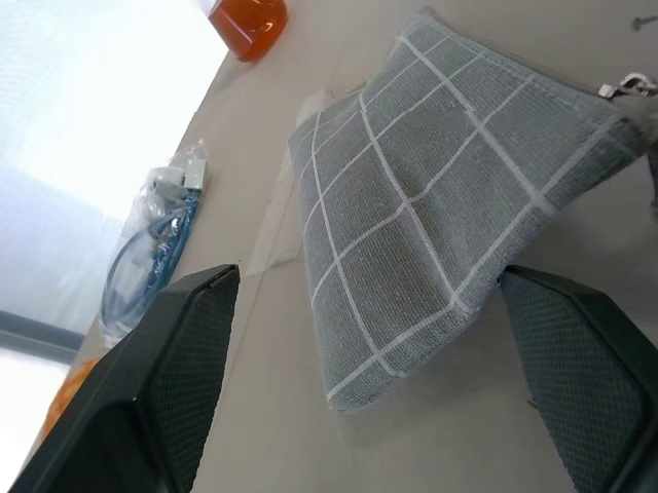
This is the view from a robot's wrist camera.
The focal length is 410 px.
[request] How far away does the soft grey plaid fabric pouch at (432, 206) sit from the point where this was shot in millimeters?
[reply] Looks like 129mm.
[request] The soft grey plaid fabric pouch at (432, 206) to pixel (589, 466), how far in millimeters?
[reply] Just about 81mm.
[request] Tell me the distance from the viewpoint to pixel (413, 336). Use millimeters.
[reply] Pixel (413, 336) sits about 115mm away.
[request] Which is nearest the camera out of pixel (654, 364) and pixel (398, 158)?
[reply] Pretty sure it's pixel (654, 364).
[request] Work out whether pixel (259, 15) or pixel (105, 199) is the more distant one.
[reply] That's pixel (105, 199).
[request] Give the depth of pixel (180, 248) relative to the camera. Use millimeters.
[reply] Its depth is about 459mm.
